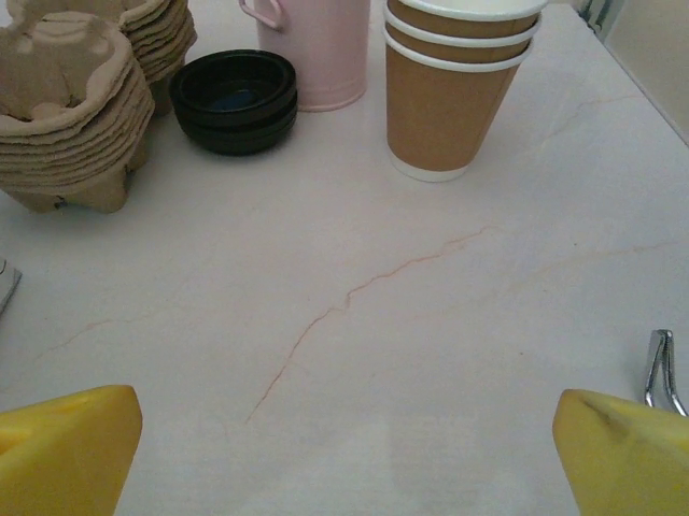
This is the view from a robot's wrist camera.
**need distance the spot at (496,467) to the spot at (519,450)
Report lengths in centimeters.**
Approximately 1.4 centimeters.

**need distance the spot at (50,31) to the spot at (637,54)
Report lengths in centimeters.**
Approximately 56.3 centimeters.

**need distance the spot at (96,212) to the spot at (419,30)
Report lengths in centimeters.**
Approximately 22.6 centimeters.

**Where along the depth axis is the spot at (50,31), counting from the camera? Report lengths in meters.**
Approximately 0.258 meters.

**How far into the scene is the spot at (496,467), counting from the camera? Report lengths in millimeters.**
Approximately 185 millimeters.

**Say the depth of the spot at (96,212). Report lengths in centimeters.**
Approximately 27.5 centimeters.

